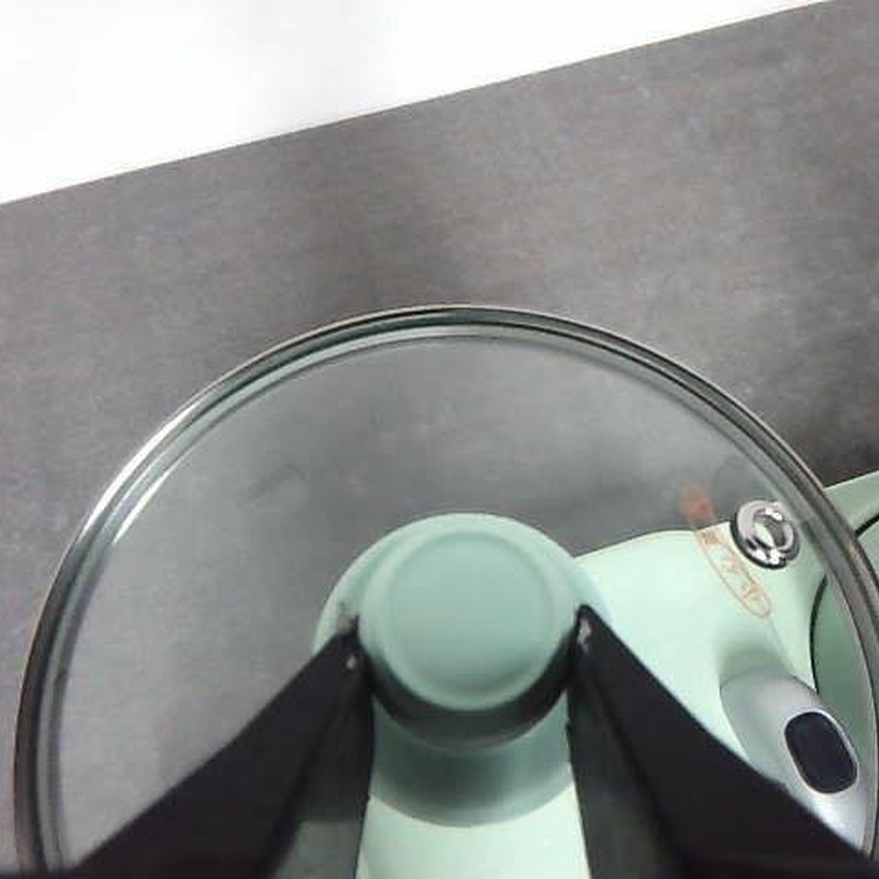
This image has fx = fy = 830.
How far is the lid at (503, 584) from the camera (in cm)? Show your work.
Physical size ~ 15.6 cm
Opposite edges: (53, 588), (874, 581)
Apparent size = sqrt((874 - 53)**2 + (588 - 581)**2) = 821 px
Distance from the camera = focal length * physical size / apparent size = 830 * 15.6 / 821 = 15.8 cm
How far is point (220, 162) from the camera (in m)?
0.50
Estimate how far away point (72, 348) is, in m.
0.45
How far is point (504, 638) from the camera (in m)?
0.11
